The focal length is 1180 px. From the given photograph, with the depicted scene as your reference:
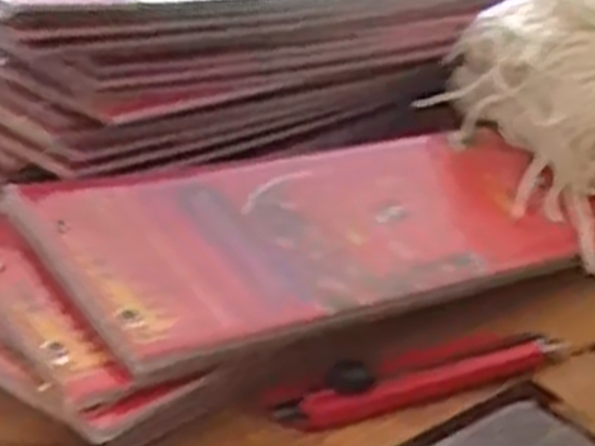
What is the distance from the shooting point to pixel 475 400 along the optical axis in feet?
1.64

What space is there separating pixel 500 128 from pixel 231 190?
0.18 metres

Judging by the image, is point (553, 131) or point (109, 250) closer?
point (109, 250)

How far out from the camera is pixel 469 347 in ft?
1.69

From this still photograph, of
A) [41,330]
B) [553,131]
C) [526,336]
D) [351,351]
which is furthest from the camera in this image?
[553,131]

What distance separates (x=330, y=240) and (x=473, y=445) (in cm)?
11.4

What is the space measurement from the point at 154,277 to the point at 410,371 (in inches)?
4.50

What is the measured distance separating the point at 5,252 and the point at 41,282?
0.95 inches

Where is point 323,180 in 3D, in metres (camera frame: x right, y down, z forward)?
(0.012, -0.021, 0.570)

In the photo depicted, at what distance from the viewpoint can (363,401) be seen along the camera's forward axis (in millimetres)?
485

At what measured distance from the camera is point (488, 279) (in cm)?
53.7

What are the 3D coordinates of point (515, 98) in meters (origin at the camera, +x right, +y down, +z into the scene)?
(0.120, -0.068, 0.639)

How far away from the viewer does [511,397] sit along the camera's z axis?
50.8 centimetres

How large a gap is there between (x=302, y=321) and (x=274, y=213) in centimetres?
7.2

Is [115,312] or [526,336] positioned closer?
[115,312]

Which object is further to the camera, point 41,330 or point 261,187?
point 261,187

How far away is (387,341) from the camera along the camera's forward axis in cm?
49.3

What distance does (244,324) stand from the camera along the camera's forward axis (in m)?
0.46

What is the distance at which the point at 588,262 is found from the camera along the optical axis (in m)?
0.59

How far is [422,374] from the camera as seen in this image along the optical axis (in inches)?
19.56

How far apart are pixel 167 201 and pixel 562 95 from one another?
0.23 meters

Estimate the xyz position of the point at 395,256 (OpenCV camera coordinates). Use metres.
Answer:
(0.045, 0.015, 0.536)

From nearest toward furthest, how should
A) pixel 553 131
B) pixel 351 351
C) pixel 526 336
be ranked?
pixel 351 351 → pixel 526 336 → pixel 553 131
